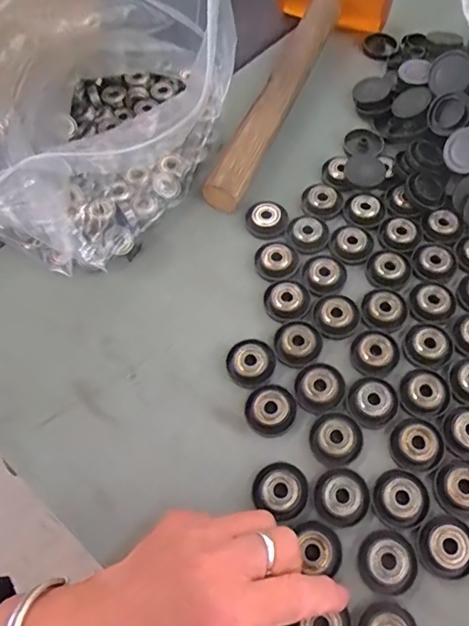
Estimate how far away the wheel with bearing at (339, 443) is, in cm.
29.9
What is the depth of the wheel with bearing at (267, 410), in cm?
30.8
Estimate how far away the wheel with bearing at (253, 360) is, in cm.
32.2
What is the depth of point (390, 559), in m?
0.26
